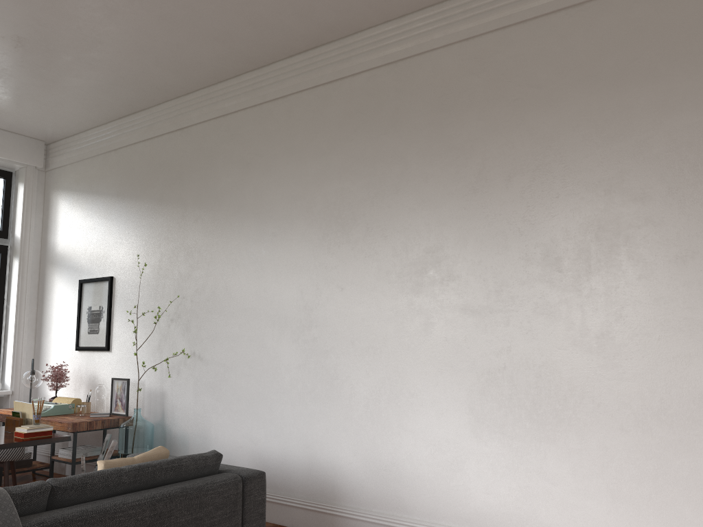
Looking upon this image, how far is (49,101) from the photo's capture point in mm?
6401

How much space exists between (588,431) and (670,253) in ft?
3.77

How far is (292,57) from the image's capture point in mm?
5379

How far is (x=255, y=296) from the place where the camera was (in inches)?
212

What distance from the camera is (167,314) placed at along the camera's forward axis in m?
6.09

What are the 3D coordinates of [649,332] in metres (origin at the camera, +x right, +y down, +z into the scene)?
(1.72, 0.32, 3.52)

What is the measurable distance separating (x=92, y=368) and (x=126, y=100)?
293 centimetres

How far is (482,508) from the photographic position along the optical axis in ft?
13.1

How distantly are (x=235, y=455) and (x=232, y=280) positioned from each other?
156 cm

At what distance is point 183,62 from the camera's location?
5.51m

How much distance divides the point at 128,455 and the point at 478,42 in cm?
393

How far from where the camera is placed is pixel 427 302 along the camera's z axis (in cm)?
439

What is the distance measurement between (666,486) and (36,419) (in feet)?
14.4

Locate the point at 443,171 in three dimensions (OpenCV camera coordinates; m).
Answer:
(0.66, -0.77, 4.42)

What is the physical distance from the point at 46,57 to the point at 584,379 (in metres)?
5.17

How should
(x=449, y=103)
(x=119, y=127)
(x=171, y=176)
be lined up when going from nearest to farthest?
(x=449, y=103), (x=171, y=176), (x=119, y=127)

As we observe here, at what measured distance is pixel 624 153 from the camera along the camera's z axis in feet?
12.1

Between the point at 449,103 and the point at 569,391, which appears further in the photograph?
the point at 449,103

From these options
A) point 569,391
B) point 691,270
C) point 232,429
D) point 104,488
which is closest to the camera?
point 104,488

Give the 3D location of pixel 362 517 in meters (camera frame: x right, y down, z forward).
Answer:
(0.08, 1.79, 4.51)

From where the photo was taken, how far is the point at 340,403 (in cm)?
475

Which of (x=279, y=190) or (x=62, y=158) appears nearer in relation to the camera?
(x=279, y=190)

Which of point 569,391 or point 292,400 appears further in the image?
point 292,400
